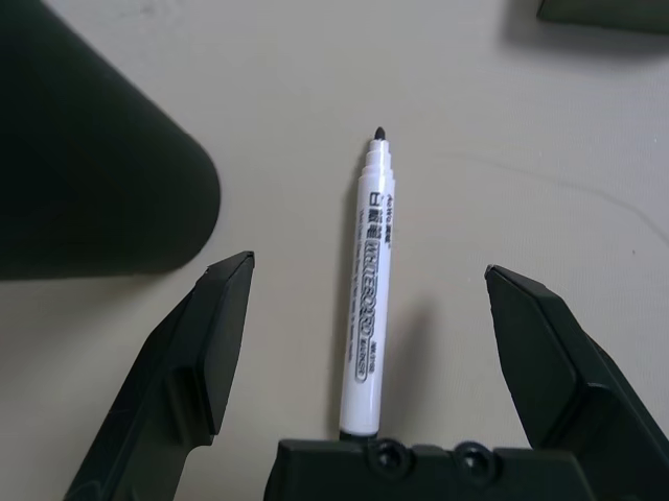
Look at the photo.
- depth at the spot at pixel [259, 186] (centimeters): 16.7
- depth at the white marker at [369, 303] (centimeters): 14.7
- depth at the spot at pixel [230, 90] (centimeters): 17.2
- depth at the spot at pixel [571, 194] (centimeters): 15.1
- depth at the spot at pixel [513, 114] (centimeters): 15.7
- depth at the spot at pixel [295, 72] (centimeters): 17.0
